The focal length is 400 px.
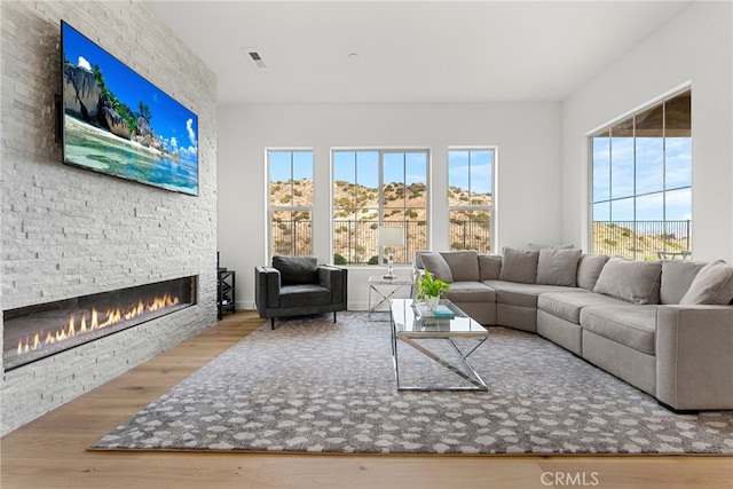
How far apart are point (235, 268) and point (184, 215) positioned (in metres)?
1.95

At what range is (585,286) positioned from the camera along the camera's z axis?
4438 mm

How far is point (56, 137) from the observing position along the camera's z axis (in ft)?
7.96

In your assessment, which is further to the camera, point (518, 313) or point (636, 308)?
point (518, 313)

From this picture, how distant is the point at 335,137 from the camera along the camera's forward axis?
5863mm

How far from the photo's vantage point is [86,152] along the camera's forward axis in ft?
8.45

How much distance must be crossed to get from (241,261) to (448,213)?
10.2ft

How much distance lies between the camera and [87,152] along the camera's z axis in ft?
8.48

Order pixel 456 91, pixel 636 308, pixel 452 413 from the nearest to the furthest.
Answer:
pixel 452 413 < pixel 636 308 < pixel 456 91

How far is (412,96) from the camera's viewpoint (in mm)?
5523

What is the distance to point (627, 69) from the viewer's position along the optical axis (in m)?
4.26

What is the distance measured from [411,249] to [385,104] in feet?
6.99

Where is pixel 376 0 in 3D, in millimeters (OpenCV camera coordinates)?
(79, -1968, 3256)

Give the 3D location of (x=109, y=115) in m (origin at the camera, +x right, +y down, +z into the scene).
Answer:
(-1.79, -0.90, 2.80)

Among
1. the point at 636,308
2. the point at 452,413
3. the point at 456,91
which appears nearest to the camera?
the point at 452,413

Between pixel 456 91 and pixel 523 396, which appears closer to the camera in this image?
pixel 523 396

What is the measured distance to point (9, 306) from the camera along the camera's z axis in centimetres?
211

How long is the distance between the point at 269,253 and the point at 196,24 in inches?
125

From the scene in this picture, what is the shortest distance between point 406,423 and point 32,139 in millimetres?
2614

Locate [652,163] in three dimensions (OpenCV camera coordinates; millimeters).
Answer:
(2837, -807, 4008)

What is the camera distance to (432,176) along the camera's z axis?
5871 mm

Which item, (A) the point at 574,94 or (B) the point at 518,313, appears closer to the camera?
(B) the point at 518,313

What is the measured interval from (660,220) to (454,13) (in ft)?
8.97
